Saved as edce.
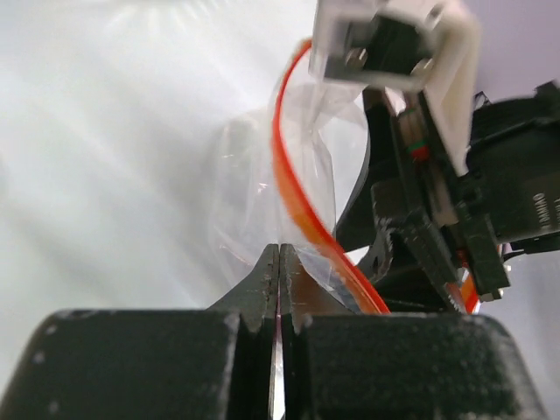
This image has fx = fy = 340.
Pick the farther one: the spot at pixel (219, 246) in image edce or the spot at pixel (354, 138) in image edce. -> the spot at pixel (354, 138) in image edce
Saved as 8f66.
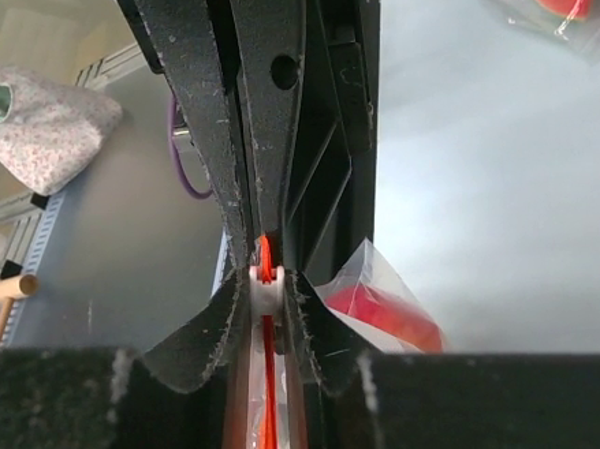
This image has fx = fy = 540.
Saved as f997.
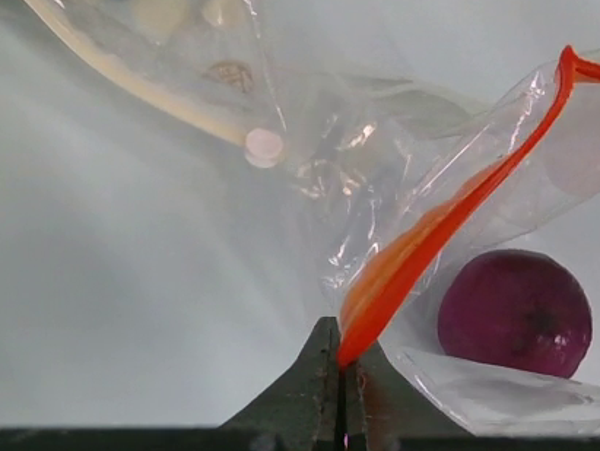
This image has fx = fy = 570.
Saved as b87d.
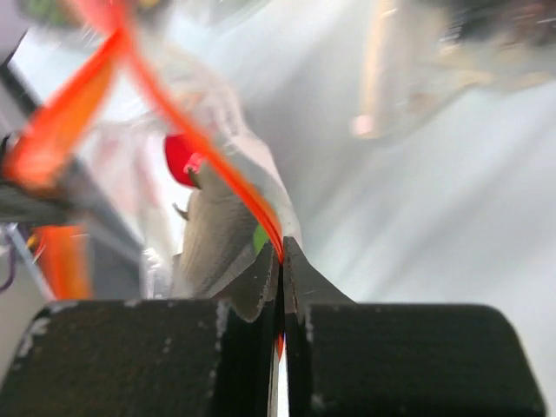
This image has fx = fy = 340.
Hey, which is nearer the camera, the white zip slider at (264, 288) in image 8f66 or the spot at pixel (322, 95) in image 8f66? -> the white zip slider at (264, 288) in image 8f66
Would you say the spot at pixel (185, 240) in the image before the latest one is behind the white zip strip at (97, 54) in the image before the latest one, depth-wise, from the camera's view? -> yes
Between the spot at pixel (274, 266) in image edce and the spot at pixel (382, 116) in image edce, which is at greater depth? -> the spot at pixel (382, 116) in image edce
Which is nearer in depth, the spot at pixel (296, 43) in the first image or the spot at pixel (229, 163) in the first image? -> the spot at pixel (229, 163) in the first image
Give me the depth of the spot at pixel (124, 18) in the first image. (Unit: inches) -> 11.9 inches
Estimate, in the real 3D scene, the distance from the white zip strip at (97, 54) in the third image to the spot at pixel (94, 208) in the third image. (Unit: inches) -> 2.8 inches
